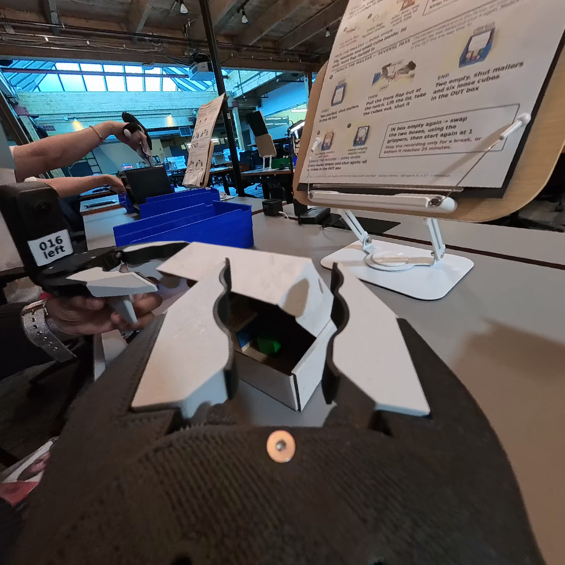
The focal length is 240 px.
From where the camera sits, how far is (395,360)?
0.073 m

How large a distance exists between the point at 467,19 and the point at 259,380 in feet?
1.414

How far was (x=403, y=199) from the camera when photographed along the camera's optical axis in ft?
0.931

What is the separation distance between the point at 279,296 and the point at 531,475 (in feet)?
0.686

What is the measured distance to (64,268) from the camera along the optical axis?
0.240 meters

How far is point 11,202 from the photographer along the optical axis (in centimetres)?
21.8

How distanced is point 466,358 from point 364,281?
0.184m

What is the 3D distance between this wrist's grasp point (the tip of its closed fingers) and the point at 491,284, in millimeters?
368

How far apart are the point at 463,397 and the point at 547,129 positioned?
11.44 inches

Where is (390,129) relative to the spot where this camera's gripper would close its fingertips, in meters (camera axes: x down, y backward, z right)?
(-0.182, -0.153, 0.139)

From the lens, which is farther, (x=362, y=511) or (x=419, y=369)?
(x=419, y=369)

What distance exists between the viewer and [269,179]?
2901 mm

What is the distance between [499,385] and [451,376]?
221 mm

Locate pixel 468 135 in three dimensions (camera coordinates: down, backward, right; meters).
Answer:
(-0.153, -0.247, 0.194)

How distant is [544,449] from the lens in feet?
0.564

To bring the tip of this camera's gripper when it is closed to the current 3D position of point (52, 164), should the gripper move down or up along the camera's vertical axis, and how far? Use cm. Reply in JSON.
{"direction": "up", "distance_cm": 37.9}

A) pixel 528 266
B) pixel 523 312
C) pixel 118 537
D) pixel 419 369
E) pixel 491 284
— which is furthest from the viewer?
pixel 528 266

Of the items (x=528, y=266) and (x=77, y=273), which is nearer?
(x=77, y=273)

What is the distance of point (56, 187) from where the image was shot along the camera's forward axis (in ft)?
2.822

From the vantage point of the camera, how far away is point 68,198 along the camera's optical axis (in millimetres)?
2177

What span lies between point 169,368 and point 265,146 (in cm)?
312.6

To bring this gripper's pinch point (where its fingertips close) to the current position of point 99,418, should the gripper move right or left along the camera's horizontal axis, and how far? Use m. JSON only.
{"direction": "left", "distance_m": 0.045}

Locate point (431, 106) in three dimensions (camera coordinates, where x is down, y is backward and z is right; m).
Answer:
(-0.201, -0.271, 0.170)

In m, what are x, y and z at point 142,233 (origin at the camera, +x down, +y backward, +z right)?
(-0.130, -0.628, -0.371)

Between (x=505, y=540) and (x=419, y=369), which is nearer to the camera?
(x=505, y=540)

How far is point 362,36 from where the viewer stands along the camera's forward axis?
34.5 centimetres

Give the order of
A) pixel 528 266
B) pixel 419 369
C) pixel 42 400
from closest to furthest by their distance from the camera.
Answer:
pixel 419 369, pixel 528 266, pixel 42 400
